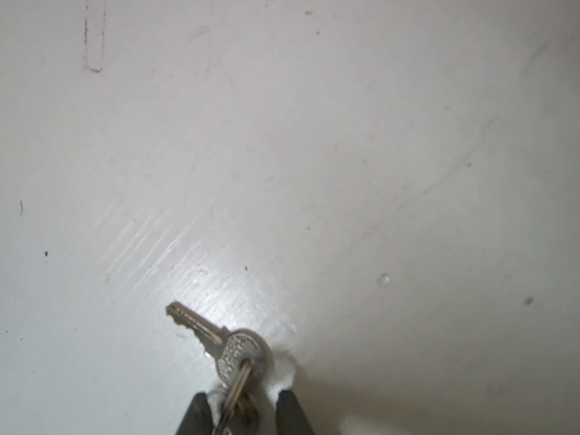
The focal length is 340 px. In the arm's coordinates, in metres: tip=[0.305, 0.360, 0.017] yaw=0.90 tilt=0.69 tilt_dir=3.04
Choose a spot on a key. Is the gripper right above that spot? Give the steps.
Key: pixel (244, 425)
Going straight down, the gripper lands at: (240, 410)
Error right in the image ≈ -0.003 m
Error up in the image ≈ -0.009 m
Image right, in the arm's axes = (cos(yaw), sin(yaw)) = (cos(0.90), sin(0.90)) = (0.622, 0.783)
Image up, in the arm's axes = (-sin(yaw), cos(yaw)) = (-0.783, 0.622)
Move = error right · image right + error up · image up = -0.003 · (0.622, 0.783) + (-0.009) · (-0.783, 0.622) = (0.005, -0.008) m
Target = tip + move = (0.305, 0.360) + (0.005, -0.008) = (0.310, 0.352) m
Distance to move = √(0.005² + (-0.008)²) = 0.009 m
Lined up (within 0.02 m)? 0.009 < 0.02, so yes
